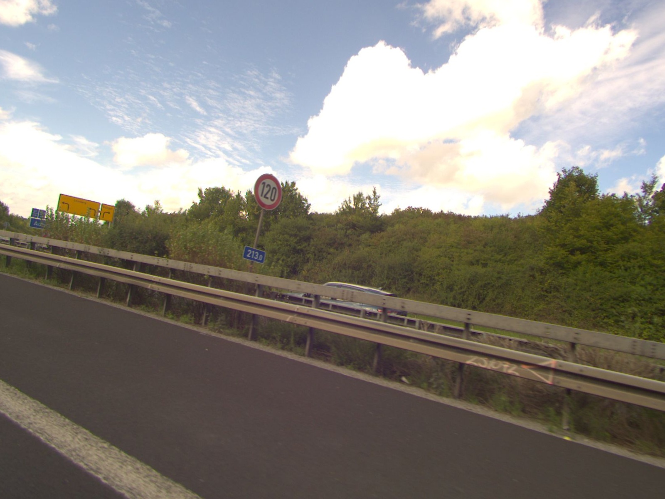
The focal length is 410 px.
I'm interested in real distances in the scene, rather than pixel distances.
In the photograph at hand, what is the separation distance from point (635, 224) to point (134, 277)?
31.7m

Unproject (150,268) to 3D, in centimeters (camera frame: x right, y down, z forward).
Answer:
(-476, 48, 1066)

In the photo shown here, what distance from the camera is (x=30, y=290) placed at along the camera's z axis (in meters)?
9.25

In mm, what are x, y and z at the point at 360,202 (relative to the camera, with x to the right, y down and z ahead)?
(3559, -5621, 51379)

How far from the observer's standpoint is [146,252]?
1030cm

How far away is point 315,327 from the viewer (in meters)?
6.85

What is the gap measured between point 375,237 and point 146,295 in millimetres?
33330

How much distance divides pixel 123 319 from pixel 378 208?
3956 cm

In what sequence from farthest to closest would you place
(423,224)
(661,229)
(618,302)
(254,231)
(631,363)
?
(254,231), (423,224), (661,229), (618,302), (631,363)

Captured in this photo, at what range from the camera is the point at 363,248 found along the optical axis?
40.2 meters

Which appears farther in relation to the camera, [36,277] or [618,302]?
[618,302]

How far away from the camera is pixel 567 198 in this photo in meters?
31.2

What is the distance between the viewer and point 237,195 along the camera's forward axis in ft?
198

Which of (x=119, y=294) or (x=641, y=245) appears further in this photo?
(x=641, y=245)

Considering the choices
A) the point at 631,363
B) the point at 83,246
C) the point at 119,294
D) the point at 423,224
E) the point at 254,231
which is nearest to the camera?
the point at 631,363

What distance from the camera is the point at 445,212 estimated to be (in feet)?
183

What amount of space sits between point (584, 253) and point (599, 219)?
418 cm

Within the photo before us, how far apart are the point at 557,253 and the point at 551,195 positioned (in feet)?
23.0

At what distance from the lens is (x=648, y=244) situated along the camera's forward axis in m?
26.6

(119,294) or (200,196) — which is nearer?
(119,294)

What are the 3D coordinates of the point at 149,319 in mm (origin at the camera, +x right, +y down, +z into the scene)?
(-3457, 1272, 7691)

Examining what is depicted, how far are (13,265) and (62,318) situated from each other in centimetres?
938

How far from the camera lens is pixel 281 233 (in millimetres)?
45545
